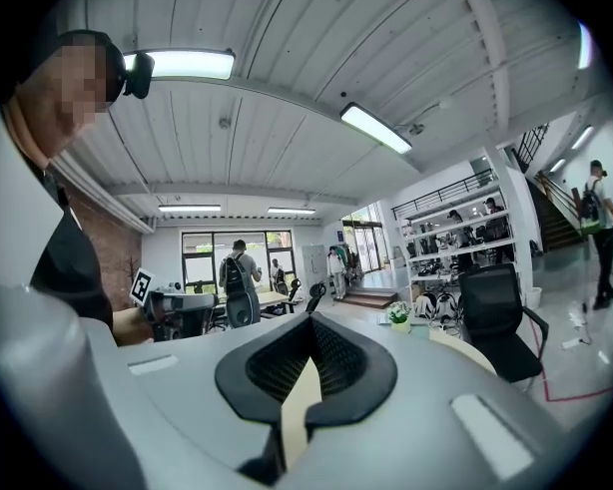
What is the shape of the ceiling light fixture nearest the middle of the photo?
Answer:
The light fixture is a long, narrow rectangle.
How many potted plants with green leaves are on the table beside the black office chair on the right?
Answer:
There is one potted plant on the table.
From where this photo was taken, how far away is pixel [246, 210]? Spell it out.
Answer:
Thirteen feet.
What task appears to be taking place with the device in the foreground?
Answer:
Gripping a thin, pale object
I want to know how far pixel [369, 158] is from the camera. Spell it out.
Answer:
Seven feet.
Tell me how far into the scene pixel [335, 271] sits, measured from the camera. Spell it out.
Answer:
Fourteen feet.
